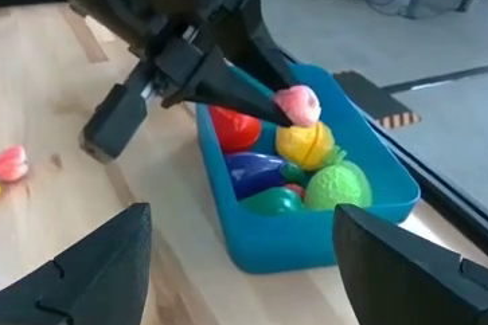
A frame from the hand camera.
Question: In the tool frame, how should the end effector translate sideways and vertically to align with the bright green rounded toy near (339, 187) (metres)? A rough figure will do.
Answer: The in-plane displacement from the gripper axis to the bright green rounded toy near (339, 187) amounts to 0.08 m to the right and 0.08 m down.

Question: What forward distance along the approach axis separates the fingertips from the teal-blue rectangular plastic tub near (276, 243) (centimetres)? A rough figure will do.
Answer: Roughly 14 cm ahead of the tips.

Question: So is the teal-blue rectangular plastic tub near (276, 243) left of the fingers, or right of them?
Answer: I'm going with right.

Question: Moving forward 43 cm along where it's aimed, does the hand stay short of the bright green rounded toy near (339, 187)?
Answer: no

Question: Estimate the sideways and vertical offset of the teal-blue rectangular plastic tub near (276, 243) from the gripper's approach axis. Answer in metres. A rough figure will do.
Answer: The sideways and vertical offset from the gripper's axis to the teal-blue rectangular plastic tub near (276, 243) is 0.03 m to the right and 0.10 m down.

